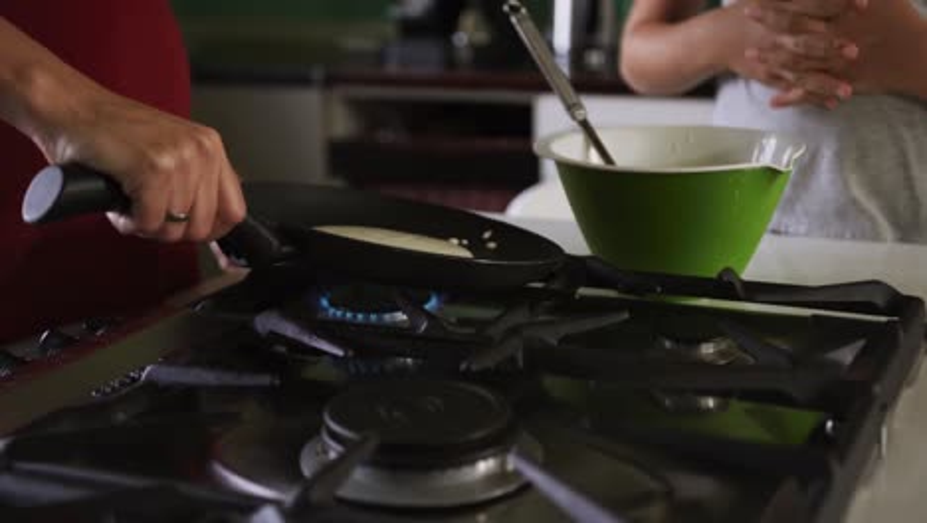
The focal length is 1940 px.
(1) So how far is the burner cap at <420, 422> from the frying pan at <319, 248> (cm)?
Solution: That's roughly 29.3 cm.
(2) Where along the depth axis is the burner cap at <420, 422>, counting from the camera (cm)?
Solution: Its depth is about 117.0 cm.
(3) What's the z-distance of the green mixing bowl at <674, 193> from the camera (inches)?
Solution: About 61.2 in.
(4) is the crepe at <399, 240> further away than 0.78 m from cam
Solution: Yep.
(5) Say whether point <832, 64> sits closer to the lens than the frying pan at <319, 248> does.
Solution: Nope.
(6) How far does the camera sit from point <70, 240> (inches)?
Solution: Around 64.5 in.
